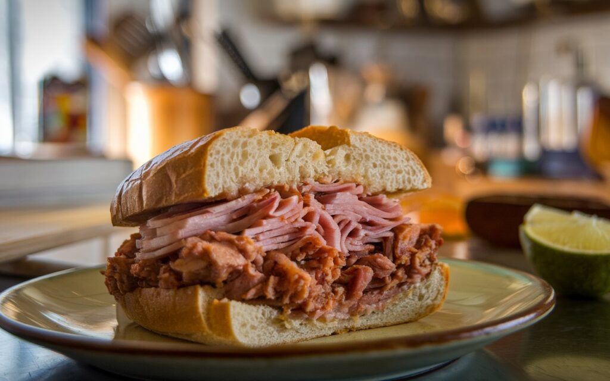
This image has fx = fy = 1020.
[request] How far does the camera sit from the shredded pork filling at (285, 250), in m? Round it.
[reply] About 0.43 m from the camera.
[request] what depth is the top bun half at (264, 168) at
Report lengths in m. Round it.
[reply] Estimated at 0.43 m.
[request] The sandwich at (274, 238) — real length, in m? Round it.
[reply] Approximately 0.14 m.
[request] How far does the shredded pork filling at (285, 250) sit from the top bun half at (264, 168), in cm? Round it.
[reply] The distance is about 4 cm.
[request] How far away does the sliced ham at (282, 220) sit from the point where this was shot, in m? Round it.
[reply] 0.43 m.
